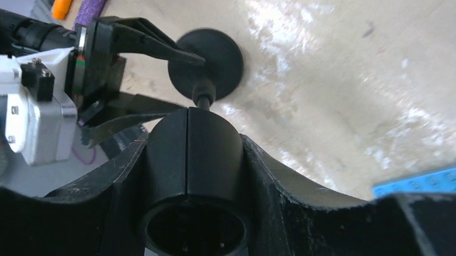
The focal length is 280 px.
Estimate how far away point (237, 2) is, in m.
0.423
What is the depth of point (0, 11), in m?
0.228
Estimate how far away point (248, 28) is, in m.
0.413
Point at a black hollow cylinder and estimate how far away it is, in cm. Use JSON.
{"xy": [194, 223], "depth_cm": 10.7}
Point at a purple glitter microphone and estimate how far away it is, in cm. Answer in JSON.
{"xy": [92, 7], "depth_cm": 56.9}
